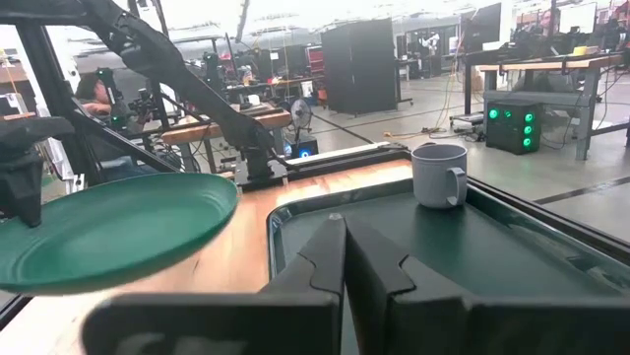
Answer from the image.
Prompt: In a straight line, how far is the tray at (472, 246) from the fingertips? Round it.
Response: 38 centimetres.

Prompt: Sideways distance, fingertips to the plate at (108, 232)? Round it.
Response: Left by 27 centimetres.

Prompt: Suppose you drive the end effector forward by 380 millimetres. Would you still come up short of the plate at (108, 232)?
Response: No.

